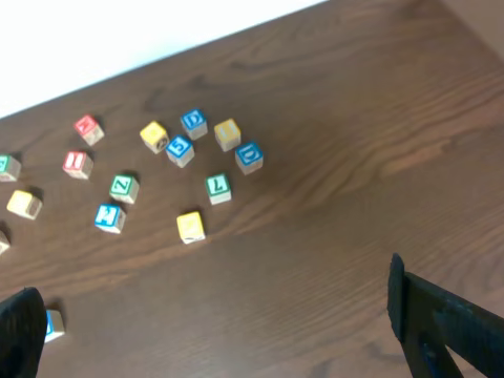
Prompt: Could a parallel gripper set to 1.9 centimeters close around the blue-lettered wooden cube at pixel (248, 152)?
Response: No

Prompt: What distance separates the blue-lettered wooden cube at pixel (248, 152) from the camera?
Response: 48.8 centimeters, roughly.

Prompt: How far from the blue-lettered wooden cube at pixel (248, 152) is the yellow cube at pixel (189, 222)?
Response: roughly 13.0 centimeters

